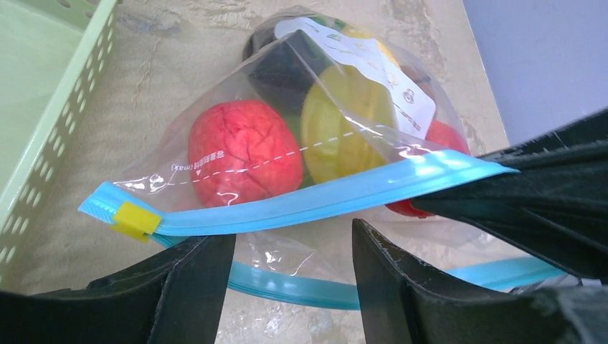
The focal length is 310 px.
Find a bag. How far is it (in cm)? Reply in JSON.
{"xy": [322, 137], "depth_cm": 18.0}
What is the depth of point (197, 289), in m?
0.10
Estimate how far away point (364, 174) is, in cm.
11.0
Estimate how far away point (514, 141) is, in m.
0.53
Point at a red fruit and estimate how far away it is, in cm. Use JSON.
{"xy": [244, 152], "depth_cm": 15.8}
